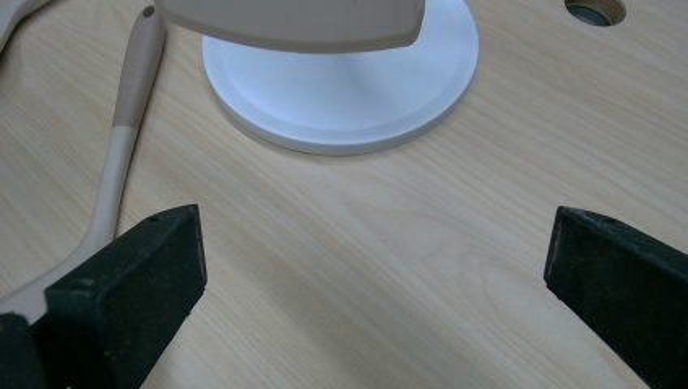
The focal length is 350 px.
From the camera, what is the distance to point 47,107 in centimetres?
25.4

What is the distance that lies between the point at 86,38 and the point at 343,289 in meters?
0.29

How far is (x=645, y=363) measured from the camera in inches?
2.67

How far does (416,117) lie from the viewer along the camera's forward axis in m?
0.23

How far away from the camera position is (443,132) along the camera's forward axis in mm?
242

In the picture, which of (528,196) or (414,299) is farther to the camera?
(528,196)

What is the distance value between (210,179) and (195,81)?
0.09m

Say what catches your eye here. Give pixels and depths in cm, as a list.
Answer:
- turner blade (301, 23): 13.9 cm

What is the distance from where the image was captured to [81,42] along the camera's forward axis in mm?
281

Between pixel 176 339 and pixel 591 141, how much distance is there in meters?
0.29

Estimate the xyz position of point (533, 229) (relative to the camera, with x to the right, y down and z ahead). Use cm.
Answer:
(11.5, 2.1, 21.2)

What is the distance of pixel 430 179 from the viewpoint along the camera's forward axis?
0.23 meters

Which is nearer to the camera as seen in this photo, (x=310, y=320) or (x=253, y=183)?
(x=310, y=320)

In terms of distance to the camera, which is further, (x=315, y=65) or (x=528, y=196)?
(x=315, y=65)

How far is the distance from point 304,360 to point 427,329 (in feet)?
0.22

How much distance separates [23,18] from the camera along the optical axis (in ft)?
0.96

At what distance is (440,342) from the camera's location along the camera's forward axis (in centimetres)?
18.5

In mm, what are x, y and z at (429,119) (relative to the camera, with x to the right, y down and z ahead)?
(57, -50, 233)
